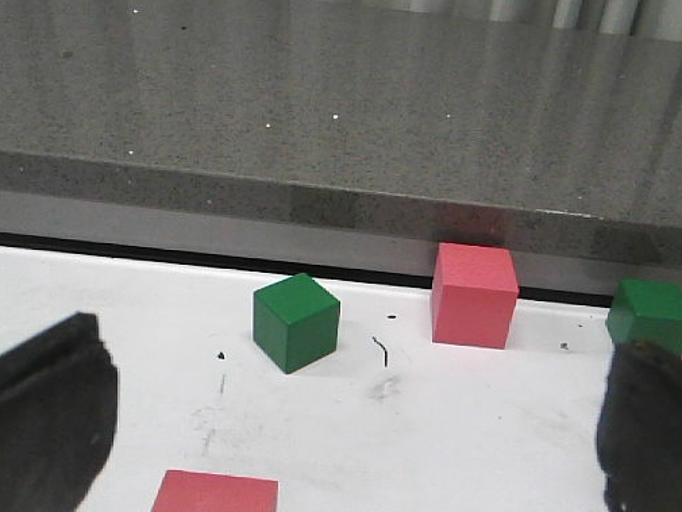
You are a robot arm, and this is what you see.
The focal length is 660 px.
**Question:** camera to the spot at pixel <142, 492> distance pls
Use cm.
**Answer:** I'd say 41.4 cm.

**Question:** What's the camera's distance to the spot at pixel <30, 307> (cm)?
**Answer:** Depth: 54.6 cm.

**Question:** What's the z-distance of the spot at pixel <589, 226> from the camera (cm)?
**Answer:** About 54.6 cm from the camera.

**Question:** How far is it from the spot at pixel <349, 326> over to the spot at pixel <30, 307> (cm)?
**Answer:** About 25.3 cm apart.

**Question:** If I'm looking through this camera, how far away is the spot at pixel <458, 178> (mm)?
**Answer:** That's 578 mm.

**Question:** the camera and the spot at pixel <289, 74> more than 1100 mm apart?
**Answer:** no

